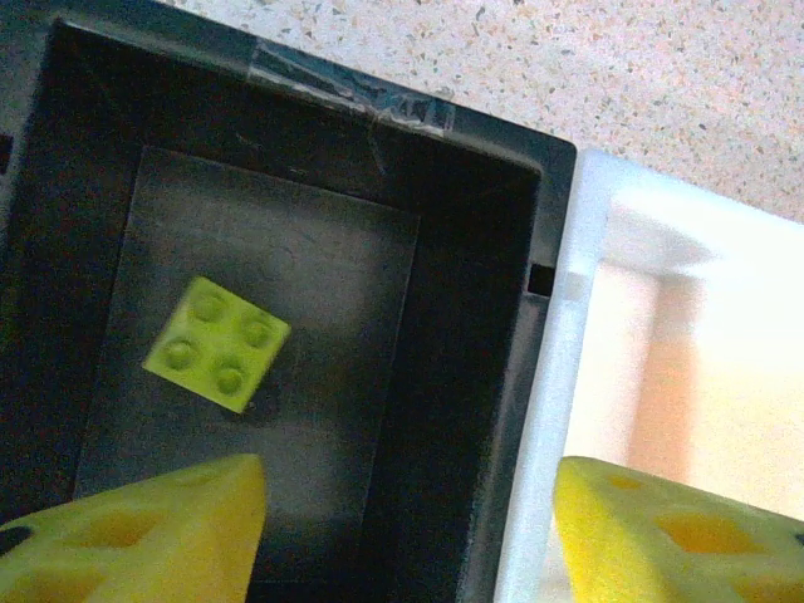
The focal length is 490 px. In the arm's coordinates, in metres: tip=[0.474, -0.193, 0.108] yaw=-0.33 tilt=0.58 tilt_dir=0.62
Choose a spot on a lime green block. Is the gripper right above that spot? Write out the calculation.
Lime green block: at (219, 342)
Spot straight below the gripper: (322, 391)
Gap right in the image ≈ -0.035 m
Gap up in the image ≈ 0.021 m
Image right, in the arm's axes = (cos(yaw), sin(yaw)) = (cos(-0.33), sin(-0.33)) = (0.946, -0.324)
Image up, in the arm's axes = (-sin(yaw), cos(yaw)) = (0.324, 0.946)
Move = gap right * image right + gap up * image up = -0.035 * (0.946, -0.324) + 0.021 * (0.324, 0.946) = (-0.026, 0.031) m
New position = tip + move = (0.474, -0.193) + (-0.026, 0.031) = (0.448, -0.162) m
Distance to move = sqrt((-0.026)^2 + 0.031^2) = 0.040 m
Lined up (within 0.02 m)? 0.040 >= 0.02, so no
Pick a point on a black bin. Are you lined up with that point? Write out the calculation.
Black bin: at (177, 147)
Spot straight below the gripper: (322, 391)
Gap right in the image ≈ -0.047 m
Gap up in the image ≈ 0.082 m
Image right, in the arm's axes = (cos(yaw), sin(yaw)) = (cos(-0.33), sin(-0.33)) = (0.946, -0.324)
Image up, in the arm's axes = (-sin(yaw), cos(yaw)) = (0.324, 0.946)
Move = gap right * image right + gap up * image up = -0.047 * (0.946, -0.324) + 0.082 * (0.324, 0.946) = (-0.018, 0.093) m
New position = tip + move = (0.474, -0.193) + (-0.018, 0.093) = (0.456, -0.100) m
Distance to move = sqrt((-0.018)^2 + 0.093^2) = 0.095 m
Lined up (within 0.02 m)? 0.095 >= 0.02, so no
